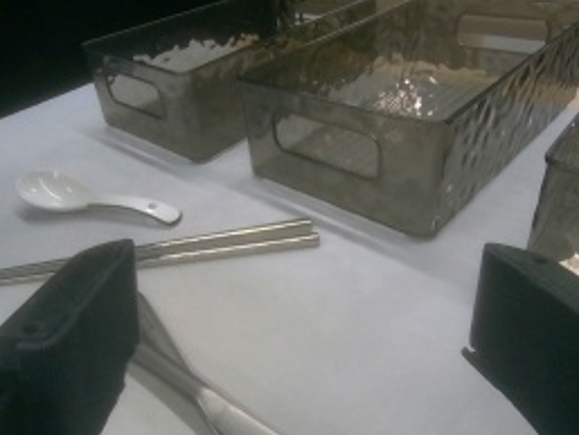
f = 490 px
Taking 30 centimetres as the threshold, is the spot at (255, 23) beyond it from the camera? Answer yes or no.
yes
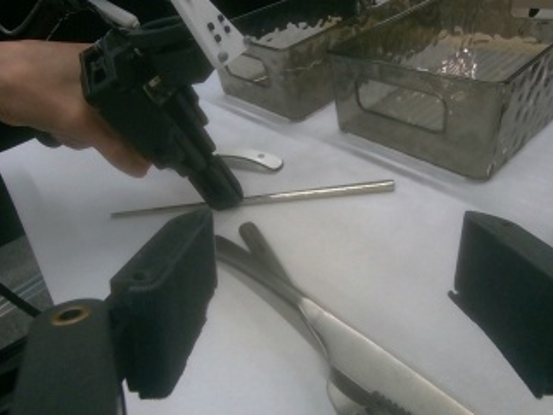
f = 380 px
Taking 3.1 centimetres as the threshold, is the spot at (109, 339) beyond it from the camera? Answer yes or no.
yes
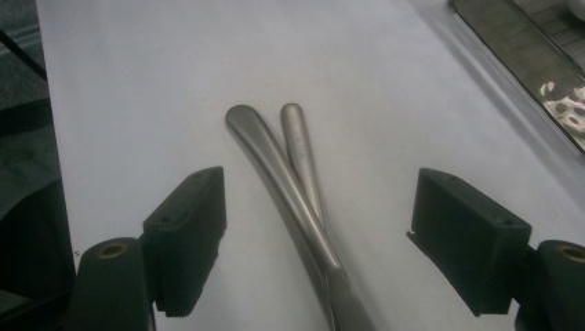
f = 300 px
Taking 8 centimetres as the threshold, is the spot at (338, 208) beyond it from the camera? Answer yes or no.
yes
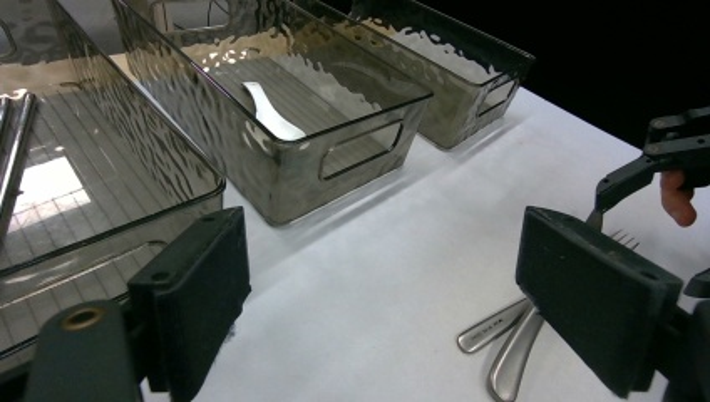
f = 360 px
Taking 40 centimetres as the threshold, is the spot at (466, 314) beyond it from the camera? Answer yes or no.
no
